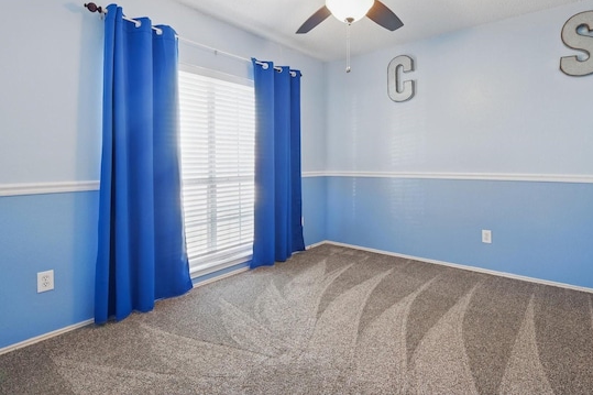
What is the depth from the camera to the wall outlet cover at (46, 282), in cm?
189.4
